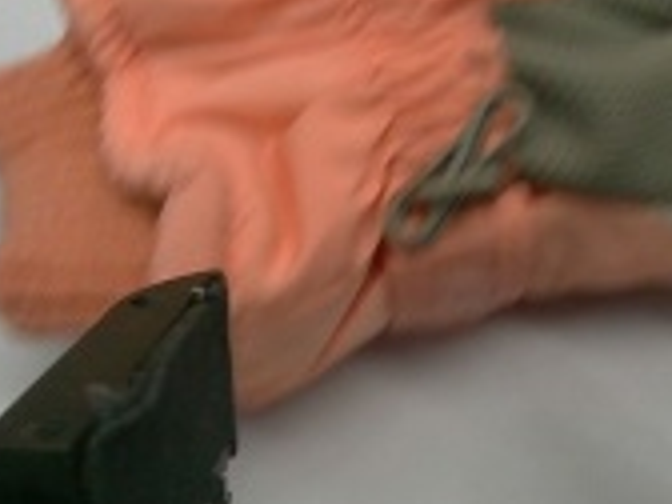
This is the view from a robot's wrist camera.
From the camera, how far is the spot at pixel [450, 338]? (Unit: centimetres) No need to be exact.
It's about 17 centimetres away.
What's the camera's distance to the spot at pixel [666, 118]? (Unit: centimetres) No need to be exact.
I'd estimate 14 centimetres.
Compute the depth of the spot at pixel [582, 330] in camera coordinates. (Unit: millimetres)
The spot at pixel [582, 330] sits about 168 millimetres away.
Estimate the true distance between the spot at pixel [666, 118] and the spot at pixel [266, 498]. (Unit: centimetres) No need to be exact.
Just about 10 centimetres.
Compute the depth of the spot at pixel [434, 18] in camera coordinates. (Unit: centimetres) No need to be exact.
17 centimetres.
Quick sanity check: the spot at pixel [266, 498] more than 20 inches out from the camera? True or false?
false
